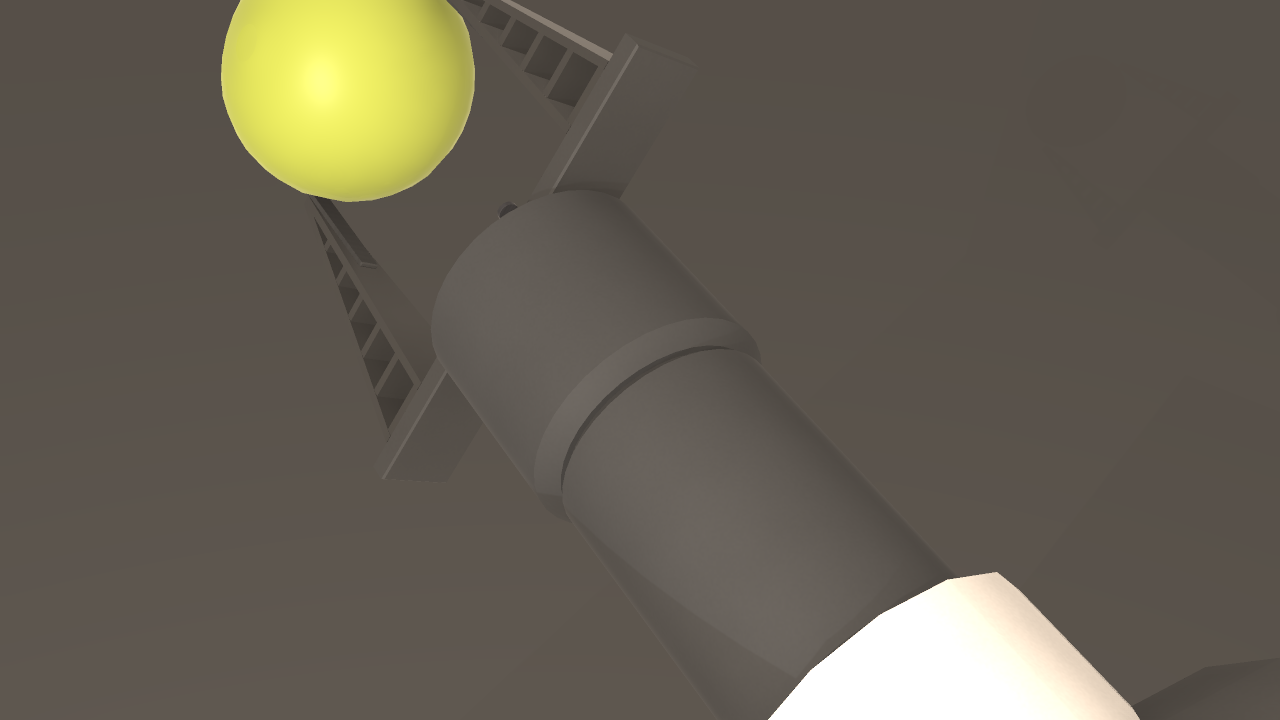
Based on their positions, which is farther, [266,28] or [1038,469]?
[1038,469]

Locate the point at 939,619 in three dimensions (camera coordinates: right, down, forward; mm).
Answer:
(52, 45, 249)

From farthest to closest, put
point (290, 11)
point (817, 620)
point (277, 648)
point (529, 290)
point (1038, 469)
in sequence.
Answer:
1. point (1038, 469)
2. point (277, 648)
3. point (290, 11)
4. point (529, 290)
5. point (817, 620)

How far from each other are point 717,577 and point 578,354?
59 mm

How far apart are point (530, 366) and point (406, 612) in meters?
1.332

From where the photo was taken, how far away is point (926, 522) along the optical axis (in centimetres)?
170.9

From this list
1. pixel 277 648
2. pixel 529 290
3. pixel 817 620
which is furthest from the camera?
pixel 277 648

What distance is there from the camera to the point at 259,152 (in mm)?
398

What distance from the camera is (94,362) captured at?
1.942 m

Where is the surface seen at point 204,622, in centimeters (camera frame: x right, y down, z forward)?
(-47.5, 28.6, 157.7)

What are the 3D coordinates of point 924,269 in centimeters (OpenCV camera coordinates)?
(42.0, -13.3, 213.2)

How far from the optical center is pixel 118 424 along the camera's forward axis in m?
1.840

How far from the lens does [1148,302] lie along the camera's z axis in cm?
206.9

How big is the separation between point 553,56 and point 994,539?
1.427 meters

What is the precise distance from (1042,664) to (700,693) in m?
0.068

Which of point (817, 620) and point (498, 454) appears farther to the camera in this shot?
point (498, 454)

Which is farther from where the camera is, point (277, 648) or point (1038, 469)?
point (1038, 469)

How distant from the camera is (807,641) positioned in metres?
0.258

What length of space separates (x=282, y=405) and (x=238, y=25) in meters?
1.528

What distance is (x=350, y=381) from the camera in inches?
75.32

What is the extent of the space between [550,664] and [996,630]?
1.324 meters

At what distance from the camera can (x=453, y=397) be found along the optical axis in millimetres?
367

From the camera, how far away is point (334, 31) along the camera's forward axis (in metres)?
0.377
